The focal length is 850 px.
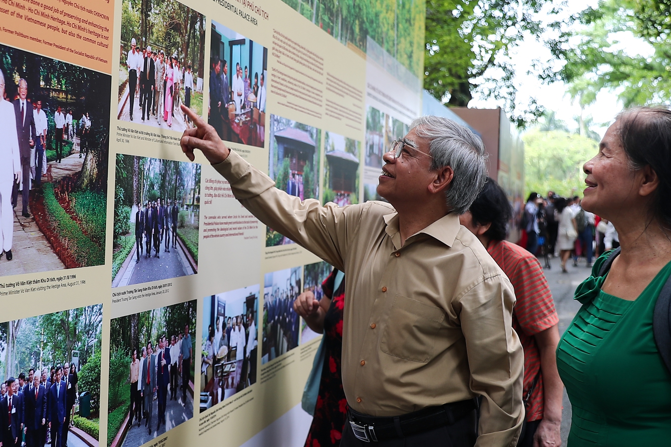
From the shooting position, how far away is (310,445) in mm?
3527

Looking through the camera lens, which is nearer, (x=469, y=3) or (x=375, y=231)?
(x=375, y=231)

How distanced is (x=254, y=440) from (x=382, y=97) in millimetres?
2665

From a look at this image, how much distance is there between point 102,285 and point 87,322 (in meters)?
0.11

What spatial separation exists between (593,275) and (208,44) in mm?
1361

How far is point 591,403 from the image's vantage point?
208cm

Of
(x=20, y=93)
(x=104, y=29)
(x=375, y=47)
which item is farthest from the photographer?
(x=375, y=47)

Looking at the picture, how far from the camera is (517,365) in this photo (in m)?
2.58

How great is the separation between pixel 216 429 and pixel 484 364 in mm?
1014

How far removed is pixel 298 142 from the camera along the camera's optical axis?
3.71 meters

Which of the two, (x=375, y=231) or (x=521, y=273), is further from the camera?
(x=521, y=273)

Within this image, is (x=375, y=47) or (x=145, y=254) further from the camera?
(x=375, y=47)

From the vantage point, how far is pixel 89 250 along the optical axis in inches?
80.5

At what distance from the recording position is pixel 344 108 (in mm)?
4416

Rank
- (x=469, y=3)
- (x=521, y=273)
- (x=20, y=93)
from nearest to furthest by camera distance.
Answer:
(x=20, y=93)
(x=521, y=273)
(x=469, y=3)

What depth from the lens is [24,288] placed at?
1790 millimetres

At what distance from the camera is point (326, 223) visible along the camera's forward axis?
290 cm

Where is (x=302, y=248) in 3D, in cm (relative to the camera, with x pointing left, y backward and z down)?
(16, -405, 12)

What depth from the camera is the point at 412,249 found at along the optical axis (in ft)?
8.78

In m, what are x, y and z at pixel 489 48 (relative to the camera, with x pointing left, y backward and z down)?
(-3.49, -19.51, -4.00)

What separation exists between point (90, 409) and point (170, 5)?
3.77 ft

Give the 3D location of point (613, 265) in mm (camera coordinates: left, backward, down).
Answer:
(-706, -2253, 106)

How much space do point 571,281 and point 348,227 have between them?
16.4 m
